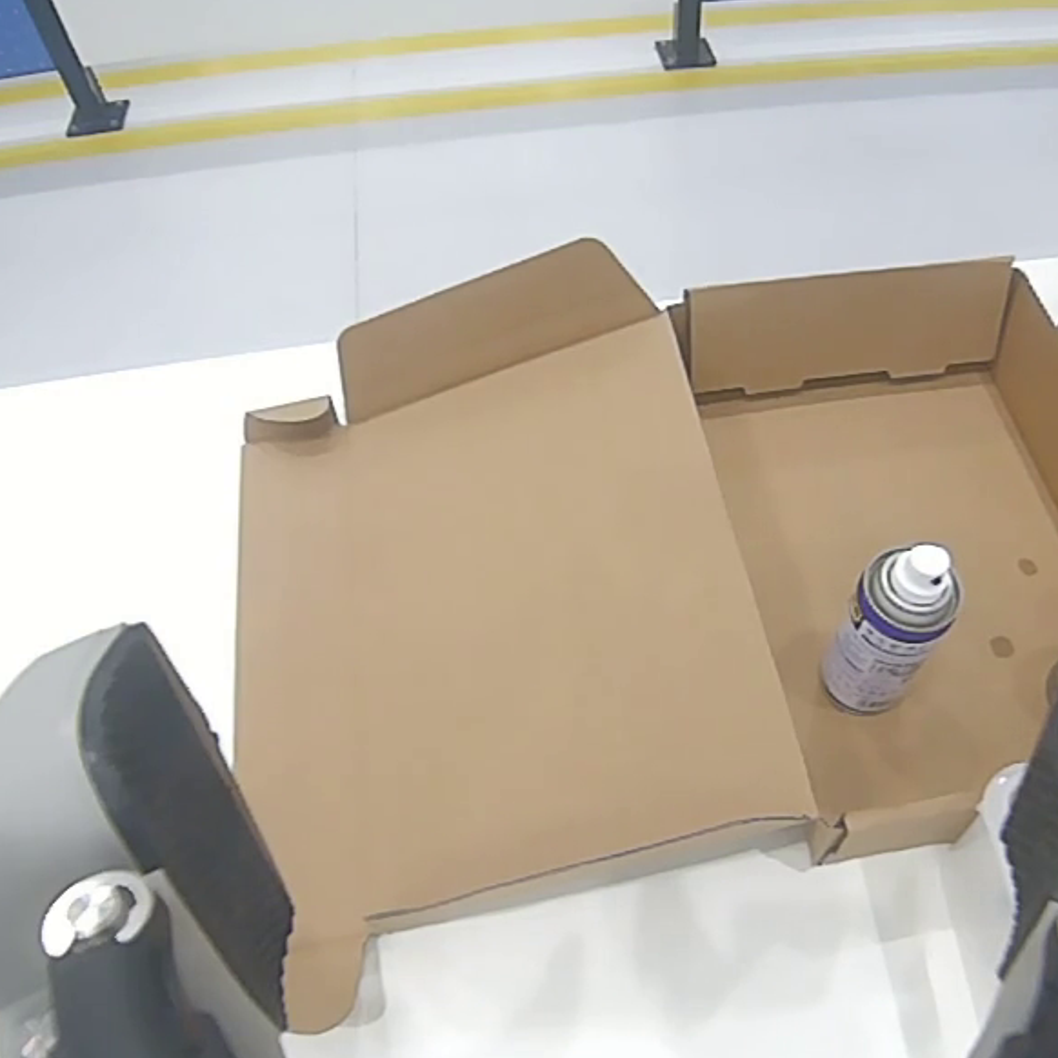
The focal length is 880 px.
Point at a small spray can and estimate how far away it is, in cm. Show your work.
Location: (909, 597)
Opposite edges: (852, 604), (931, 648)
Span in the image = sqrt((931 - 852)^2 + (648 - 604)^2) = 90 px
True span: about 3.9 cm
Depth = focal length * true span / span in the image = 880 * 3.9 / 90 = 38.1 cm
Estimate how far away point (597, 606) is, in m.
0.431
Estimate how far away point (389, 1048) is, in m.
0.381
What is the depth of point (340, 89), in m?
2.069
